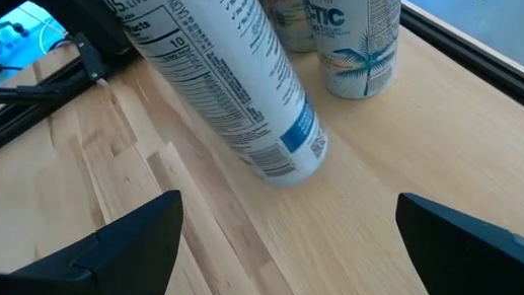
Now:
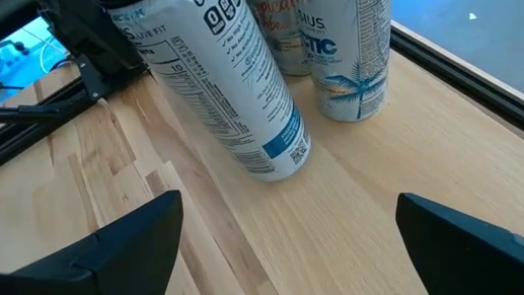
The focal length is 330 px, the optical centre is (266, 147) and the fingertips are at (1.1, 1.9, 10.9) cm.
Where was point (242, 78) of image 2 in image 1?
[251, 50]
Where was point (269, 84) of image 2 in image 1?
[279, 60]
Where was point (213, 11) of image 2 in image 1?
out of view
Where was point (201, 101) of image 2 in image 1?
[207, 86]
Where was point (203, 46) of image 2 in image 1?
[205, 9]
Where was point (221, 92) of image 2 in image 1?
[230, 70]
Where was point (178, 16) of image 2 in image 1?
out of view
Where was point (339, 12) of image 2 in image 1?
out of view
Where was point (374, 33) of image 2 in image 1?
[384, 2]
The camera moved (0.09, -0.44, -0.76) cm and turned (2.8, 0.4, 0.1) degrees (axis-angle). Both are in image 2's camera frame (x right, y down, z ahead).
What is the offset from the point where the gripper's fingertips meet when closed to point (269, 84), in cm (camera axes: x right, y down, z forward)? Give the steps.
Same point in image 1: (279, 60)
Lens distortion: small
With the camera's turn undone = (279, 60) rotated by (-2.8, -0.4, -0.1) degrees = (276, 77)
Disparity in x = 276 - 269 = 7 px, too small to triangulate
Depth: about 17.9 cm
Right of the camera = (x - centre x) * depth / focal length = (269 - 266) * 17.9 / 330 = 0.2 cm
Down from the camera = (y - centre y) * depth / focal length = (84 - 147) * 17.9 / 330 = -3.4 cm
Offset = (right, down, depth) - fingertips = (0.2, -3.4, 17.9) - (1.1, 1.9, 10.9) = (-0.9, -5.3, 7.0) cm
Between the fingers? no
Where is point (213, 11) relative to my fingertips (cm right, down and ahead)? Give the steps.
Same point in image 1: out of view, so can't triangulate
Depth: about 13.3 cm
Right of the camera = (x - centre x) * depth / focal length = (213 - 266) * 13.3 / 330 = -2.1 cm
Down from the camera = (y - centre y) * depth / focal length = (11 - 147) * 13.3 / 330 = -5.5 cm
Offset = (right, down, depth) - fingertips = (-2.1, -5.5, 13.3) - (1.1, 1.9, 10.9) = (-3.2, -7.4, 2.4) cm
Between the fingers? no
